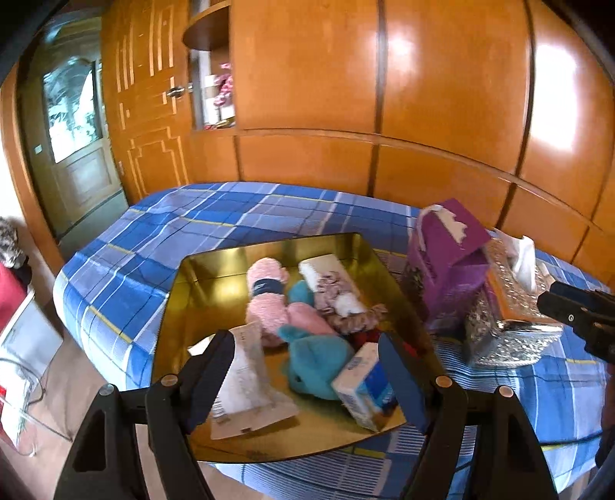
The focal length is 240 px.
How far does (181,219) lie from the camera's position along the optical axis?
49.9 cm

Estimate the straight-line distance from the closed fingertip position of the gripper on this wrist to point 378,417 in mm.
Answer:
116

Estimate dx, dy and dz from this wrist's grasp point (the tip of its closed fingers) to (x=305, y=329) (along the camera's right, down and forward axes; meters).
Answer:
(0.000, 0.026, 0.098)

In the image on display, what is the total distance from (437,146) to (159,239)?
2.159 ft

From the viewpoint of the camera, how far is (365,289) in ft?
1.07

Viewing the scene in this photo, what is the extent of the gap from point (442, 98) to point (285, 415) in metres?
0.62

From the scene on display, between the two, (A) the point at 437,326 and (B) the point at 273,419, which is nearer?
(B) the point at 273,419

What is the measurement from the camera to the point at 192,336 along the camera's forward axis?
0.890ft

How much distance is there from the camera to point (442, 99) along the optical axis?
1.162 ft

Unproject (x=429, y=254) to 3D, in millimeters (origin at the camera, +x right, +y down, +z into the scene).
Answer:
(135, -16, 233)

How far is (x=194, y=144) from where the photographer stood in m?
0.64

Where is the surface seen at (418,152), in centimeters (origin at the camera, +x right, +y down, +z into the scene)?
(26.4, -27.1, 45.9)

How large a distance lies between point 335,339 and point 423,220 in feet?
0.54

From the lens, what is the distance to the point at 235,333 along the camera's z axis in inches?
8.54

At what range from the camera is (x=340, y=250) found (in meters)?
0.36

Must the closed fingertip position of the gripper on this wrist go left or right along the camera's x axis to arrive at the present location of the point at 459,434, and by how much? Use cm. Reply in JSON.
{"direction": "right", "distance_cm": 4.4}

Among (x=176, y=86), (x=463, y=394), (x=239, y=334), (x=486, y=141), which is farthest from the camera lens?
(x=176, y=86)

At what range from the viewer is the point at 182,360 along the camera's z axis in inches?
9.50

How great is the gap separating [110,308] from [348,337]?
1.247 ft

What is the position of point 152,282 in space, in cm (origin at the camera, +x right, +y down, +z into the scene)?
(-25.9, 2.4, 34.0)

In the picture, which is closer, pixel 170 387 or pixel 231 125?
pixel 170 387

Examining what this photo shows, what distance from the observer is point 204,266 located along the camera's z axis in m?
0.33

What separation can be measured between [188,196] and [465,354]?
73.2 cm

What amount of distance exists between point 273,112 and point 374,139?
0.853 ft

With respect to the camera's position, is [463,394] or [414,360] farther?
[414,360]

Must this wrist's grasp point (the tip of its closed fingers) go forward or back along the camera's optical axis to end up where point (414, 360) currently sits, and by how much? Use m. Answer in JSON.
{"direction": "back", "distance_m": 0.048}

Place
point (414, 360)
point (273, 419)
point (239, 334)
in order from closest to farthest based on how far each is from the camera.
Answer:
point (414, 360) < point (273, 419) < point (239, 334)
